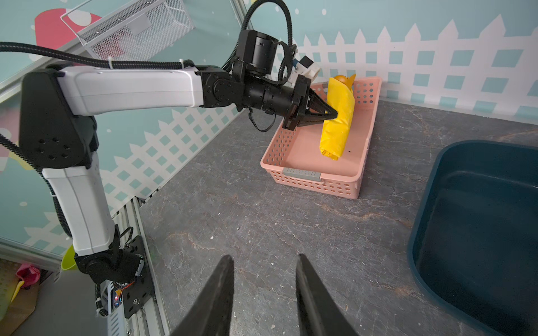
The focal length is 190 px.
Operator: Teleop check — nudging the hand 60 mm forward, would it still be short of the dark blue tray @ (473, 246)? Answer in JSON.
Robot: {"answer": true}
Operator: How far do the fingertips need to slide left or right to match up with the dark blue tray? Answer in millimetres. Answer in JSON. Count left as positive.
Robot: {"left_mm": -303}
Operator: How far does the pink basket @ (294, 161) sit from the gripper fingertips? Answer in millimetres. Answer in JSON.
Robot: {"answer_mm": 419}
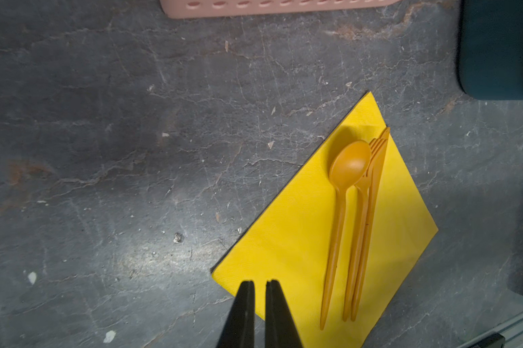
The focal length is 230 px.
Operator: Teleop check — nudging the hand 240 mm forward, would it still be short of the spoon @ (350, 164)? Answer in JSON.
Robot: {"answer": false}
Operator: How far do the fingertips need to slide left or right to match up with the spoon @ (350, 164)? Answer in millimetres. Answer in JSON. Use signs: + is left.
Robot: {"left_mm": -82}
